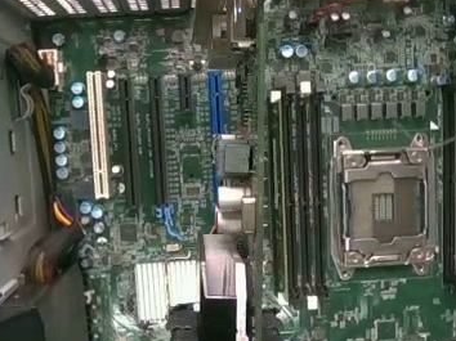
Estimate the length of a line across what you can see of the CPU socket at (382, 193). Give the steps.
Physical span ≈ 8.2 cm
Edge pixels: (381, 150), (385, 265)
Apparent span = sqrt((385 - 381)^2 + (265 - 150)^2) = 115 px
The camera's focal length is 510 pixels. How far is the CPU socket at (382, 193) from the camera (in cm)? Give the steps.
Depth = focal length * physical span / apparent span = 510 * 8.2 / 115 = 36.4 cm
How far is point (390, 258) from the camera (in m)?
0.359
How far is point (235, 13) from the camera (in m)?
0.130
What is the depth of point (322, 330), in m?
0.367
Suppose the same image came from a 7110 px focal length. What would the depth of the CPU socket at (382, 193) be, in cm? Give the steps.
Depth = focal length * physical span / apparent span = 7110 * 8.2 / 115 = 507.0 cm
